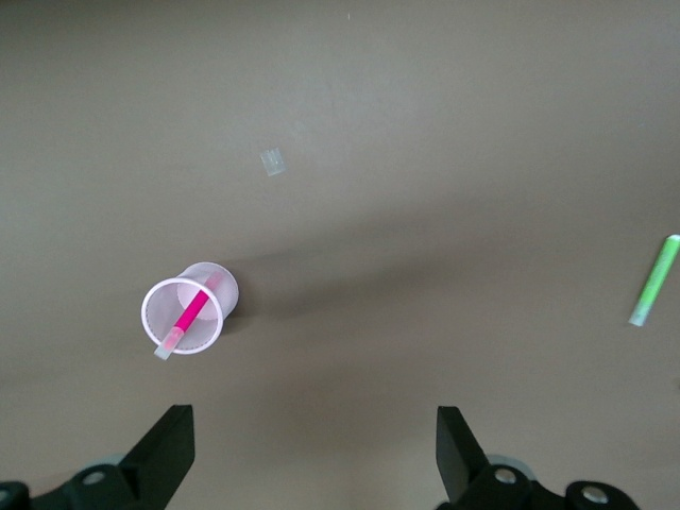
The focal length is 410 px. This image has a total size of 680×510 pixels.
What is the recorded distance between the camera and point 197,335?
0.505 m

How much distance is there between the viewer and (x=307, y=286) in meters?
0.552

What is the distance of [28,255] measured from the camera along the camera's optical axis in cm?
53.4

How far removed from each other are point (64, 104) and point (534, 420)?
76.2 cm

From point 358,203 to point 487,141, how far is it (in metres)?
0.178

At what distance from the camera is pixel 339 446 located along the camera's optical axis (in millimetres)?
611

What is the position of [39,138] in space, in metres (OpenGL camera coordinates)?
(-0.372, 0.148, -0.500)

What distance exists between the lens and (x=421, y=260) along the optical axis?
54.7 cm

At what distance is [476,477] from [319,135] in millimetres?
454

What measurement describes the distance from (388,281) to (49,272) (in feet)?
1.474

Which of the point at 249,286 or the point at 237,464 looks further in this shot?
the point at 237,464

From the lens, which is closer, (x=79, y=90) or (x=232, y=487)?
(x=79, y=90)

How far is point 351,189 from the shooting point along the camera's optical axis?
20.60 inches

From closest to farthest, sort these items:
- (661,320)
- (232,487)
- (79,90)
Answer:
(79,90)
(661,320)
(232,487)

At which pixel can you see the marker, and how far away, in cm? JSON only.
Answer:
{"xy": [191, 312], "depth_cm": 48.9}

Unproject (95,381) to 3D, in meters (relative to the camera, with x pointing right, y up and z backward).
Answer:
(-0.352, -0.173, -0.578)

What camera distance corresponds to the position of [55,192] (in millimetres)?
516

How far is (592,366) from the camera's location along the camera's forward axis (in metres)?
0.588
